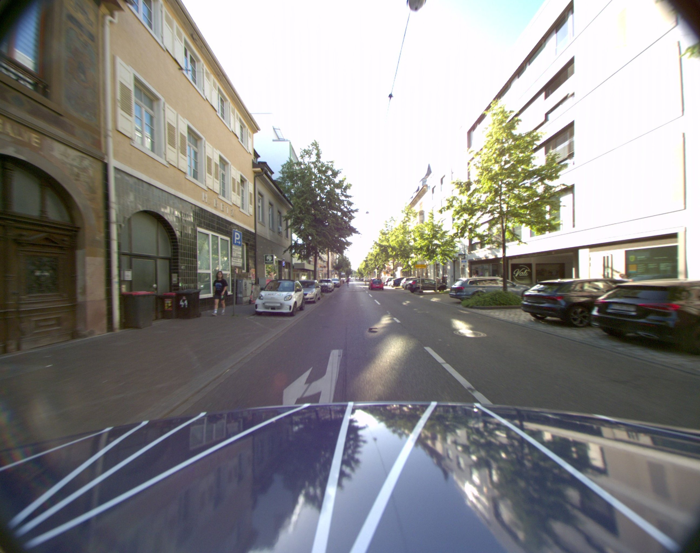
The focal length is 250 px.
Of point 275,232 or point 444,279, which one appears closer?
point 275,232

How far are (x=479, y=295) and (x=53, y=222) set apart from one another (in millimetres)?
15480

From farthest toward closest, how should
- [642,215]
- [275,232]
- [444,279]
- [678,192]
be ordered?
[444,279], [275,232], [642,215], [678,192]

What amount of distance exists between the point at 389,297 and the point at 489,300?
8999 mm

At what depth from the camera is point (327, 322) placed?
31.5ft

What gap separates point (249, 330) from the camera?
26.2ft

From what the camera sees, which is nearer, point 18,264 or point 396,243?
point 18,264

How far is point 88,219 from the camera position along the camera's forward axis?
238 inches

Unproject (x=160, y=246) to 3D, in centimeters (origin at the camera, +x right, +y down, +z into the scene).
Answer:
(-674, -117, 866)

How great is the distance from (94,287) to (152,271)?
2217mm

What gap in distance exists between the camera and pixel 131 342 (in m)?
6.16

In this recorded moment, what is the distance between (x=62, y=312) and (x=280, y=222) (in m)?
18.3

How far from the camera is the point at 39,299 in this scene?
5.78 metres

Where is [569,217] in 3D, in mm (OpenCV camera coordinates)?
(12806, -3641, 14463)

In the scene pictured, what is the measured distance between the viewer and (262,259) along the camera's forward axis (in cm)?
1785

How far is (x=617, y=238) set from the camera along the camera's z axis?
11.6 m

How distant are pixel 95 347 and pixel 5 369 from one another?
4.51 ft

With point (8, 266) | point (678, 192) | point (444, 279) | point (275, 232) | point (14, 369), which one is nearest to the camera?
point (14, 369)

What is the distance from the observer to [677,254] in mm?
9372

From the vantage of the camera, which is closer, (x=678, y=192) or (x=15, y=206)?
(x=15, y=206)

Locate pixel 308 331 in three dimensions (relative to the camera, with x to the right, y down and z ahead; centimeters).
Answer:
(-140, 171, 812)

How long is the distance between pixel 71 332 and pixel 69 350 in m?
0.61

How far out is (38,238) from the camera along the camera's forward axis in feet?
17.2
